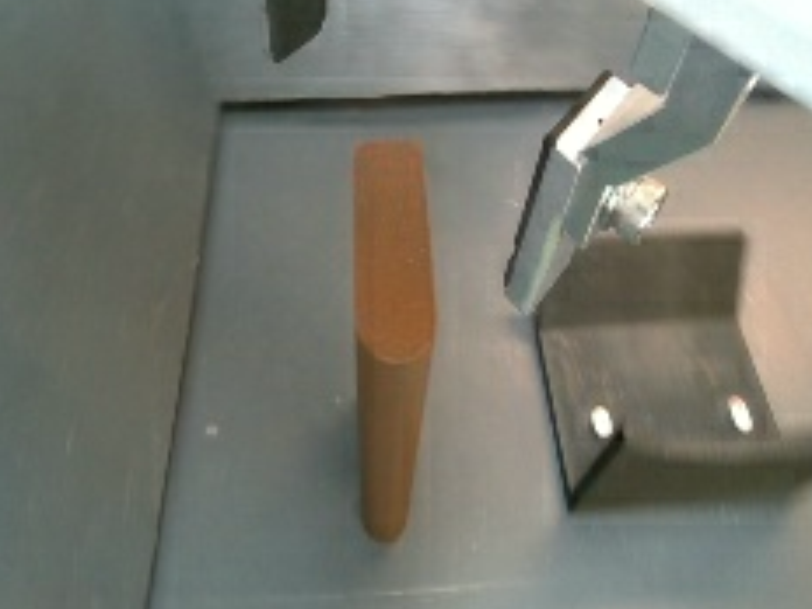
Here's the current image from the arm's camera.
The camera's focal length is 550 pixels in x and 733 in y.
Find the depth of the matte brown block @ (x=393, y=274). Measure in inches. 6.5 in
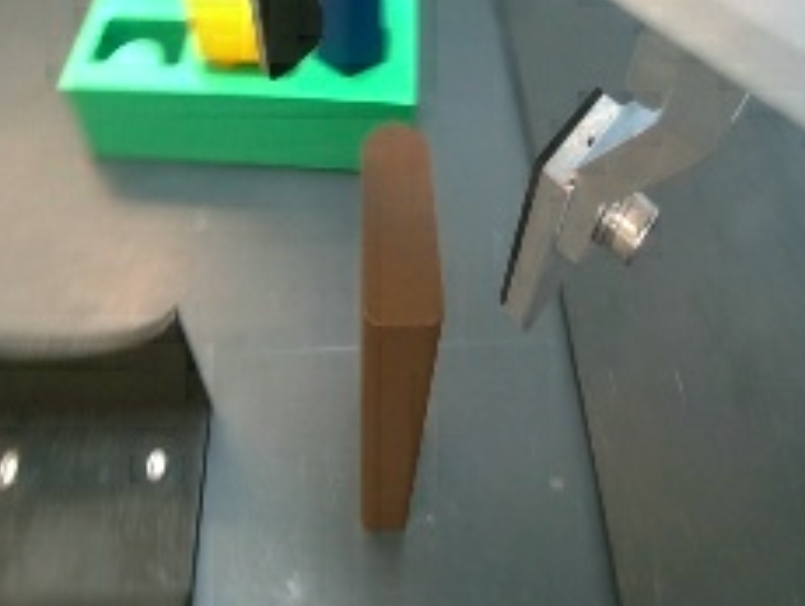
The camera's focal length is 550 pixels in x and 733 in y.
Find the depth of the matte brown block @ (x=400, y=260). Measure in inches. 6.6 in
